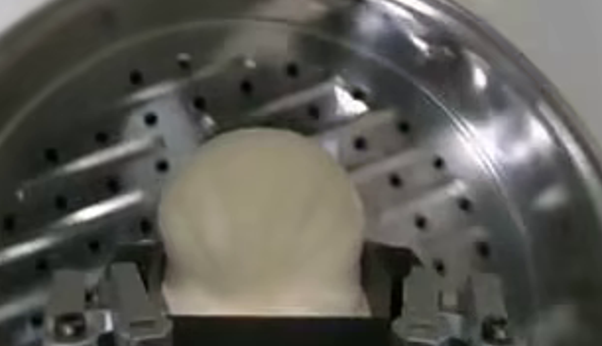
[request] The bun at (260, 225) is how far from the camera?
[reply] About 0.230 m from the camera.
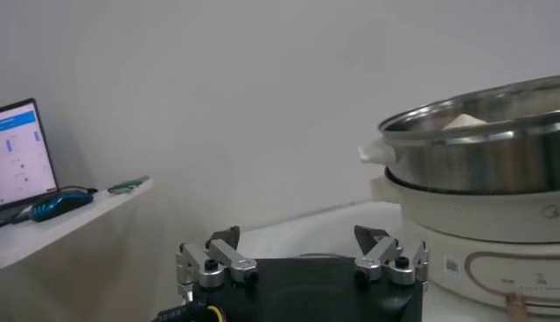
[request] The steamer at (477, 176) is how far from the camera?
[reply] About 0.292 m from the camera.
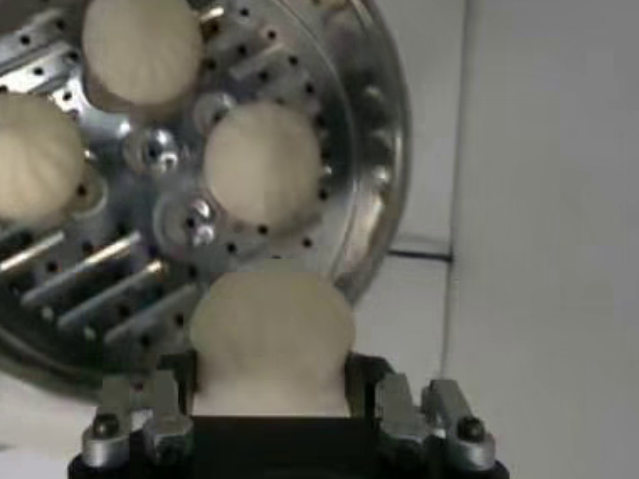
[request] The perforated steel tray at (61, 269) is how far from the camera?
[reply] About 0.326 m from the camera.
